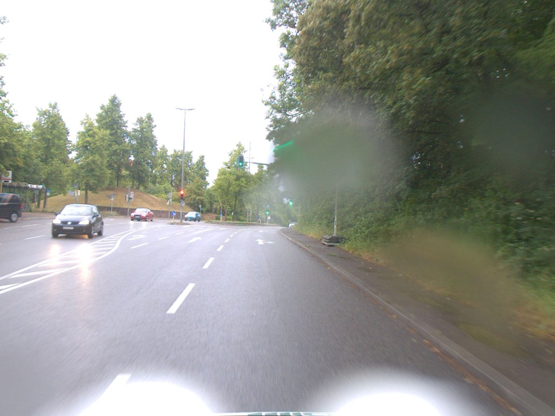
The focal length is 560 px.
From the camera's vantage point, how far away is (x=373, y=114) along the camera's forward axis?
15.0m

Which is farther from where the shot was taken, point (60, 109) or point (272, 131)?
point (60, 109)

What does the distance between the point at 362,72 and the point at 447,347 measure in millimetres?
5202

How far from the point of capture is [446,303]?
8.82 meters

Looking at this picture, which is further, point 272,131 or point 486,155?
point 272,131

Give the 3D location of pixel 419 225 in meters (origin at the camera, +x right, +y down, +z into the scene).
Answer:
(3.86, 0.45, 15.31)

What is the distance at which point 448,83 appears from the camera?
14450 mm

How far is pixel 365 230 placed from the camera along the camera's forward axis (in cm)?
2027

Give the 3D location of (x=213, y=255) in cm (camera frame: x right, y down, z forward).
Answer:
(-201, 141, 1758)

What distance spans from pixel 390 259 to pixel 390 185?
329 cm

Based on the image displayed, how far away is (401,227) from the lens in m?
15.8

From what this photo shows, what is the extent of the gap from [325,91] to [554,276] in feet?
32.3

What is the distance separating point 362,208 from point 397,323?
12.6 metres

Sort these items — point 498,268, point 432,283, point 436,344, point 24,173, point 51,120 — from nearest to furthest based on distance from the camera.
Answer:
point 436,344, point 498,268, point 432,283, point 24,173, point 51,120

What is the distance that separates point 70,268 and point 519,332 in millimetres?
9926

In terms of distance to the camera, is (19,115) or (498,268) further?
(19,115)

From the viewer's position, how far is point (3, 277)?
1098cm

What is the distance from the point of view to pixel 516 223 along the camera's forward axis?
34.8ft

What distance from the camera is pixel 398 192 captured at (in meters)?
17.6

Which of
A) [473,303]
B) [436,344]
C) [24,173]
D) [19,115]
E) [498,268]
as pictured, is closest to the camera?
[436,344]

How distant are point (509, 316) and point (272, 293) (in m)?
3.87

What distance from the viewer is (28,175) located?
59693 millimetres

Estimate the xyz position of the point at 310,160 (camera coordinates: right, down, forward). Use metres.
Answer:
(2.29, -3.13, 39.07)
